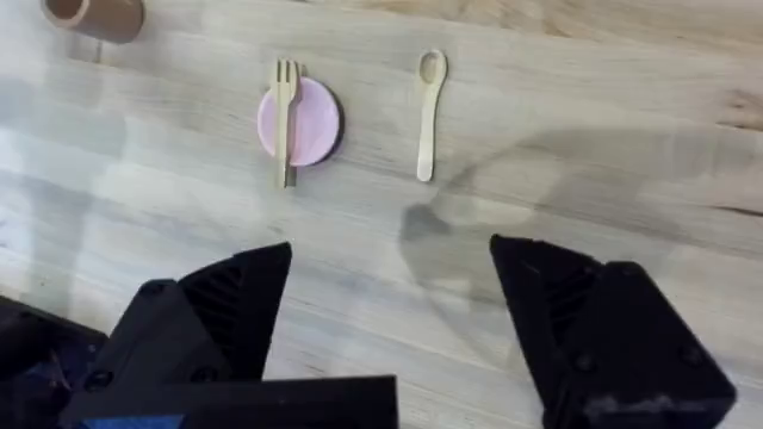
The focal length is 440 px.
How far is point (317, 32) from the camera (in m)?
0.389
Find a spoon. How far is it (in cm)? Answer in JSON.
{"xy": [433, 64], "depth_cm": 36.5}
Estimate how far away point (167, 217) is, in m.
0.450
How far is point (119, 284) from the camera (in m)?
0.476
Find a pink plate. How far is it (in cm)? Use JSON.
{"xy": [316, 119], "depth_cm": 39.2}
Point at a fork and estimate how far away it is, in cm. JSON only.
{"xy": [284, 84], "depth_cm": 38.5}
